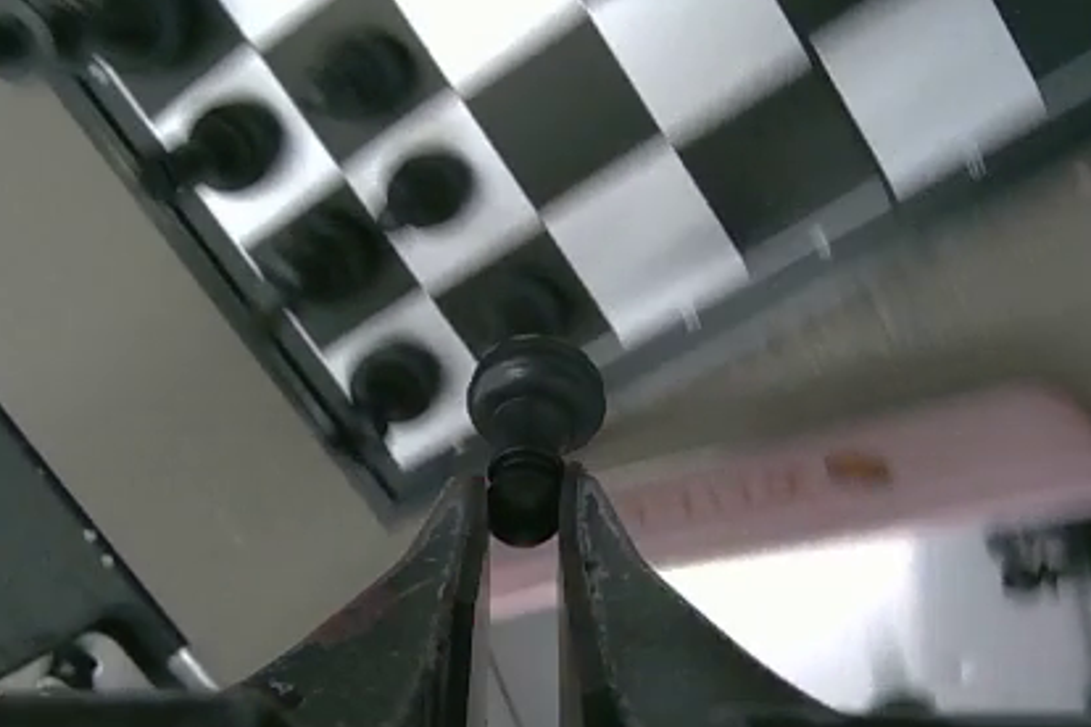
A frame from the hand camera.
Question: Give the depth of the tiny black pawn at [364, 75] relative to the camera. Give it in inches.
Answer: 9.4

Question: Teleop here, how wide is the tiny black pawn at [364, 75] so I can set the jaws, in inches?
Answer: 0.9

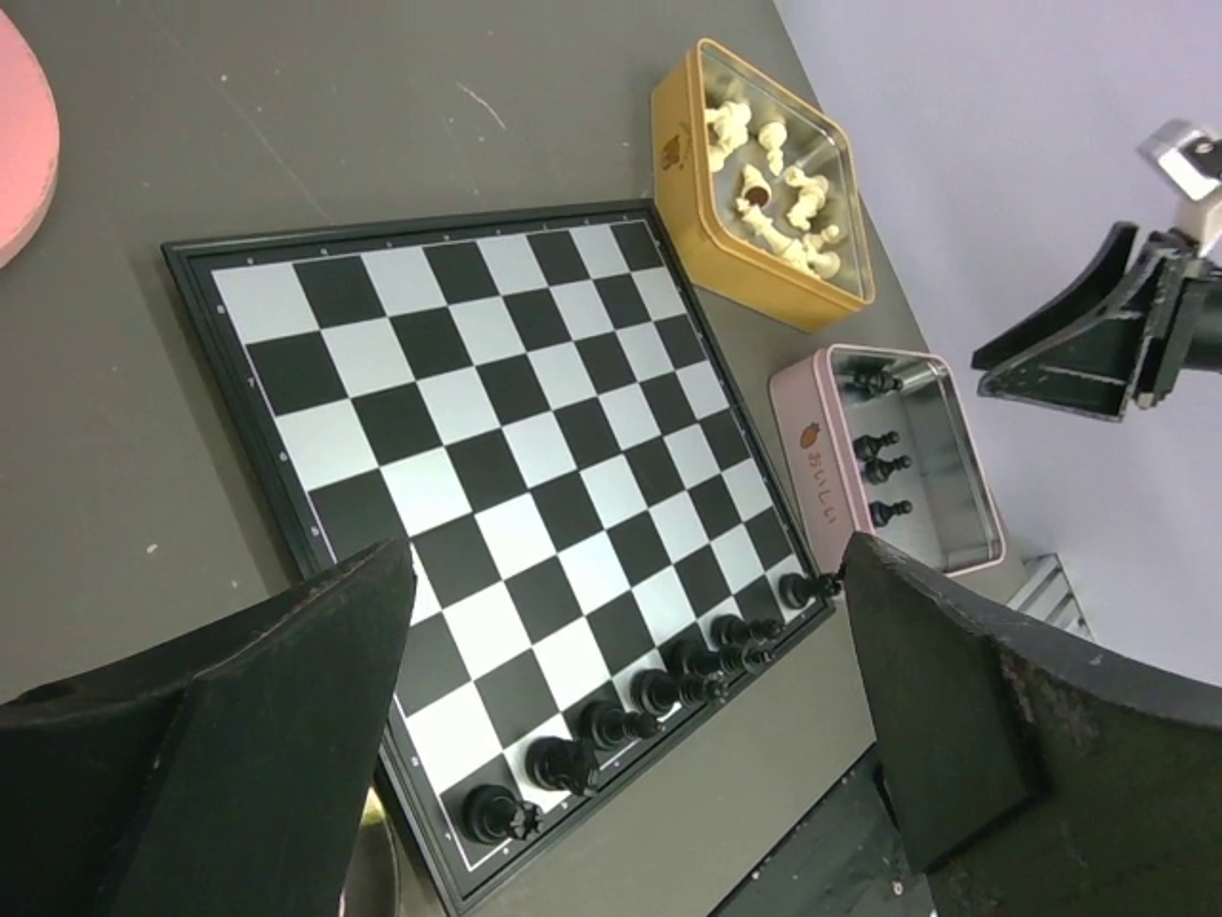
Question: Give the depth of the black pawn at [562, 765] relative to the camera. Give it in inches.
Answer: 13.2

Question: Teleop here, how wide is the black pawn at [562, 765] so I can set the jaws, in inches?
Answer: 0.9

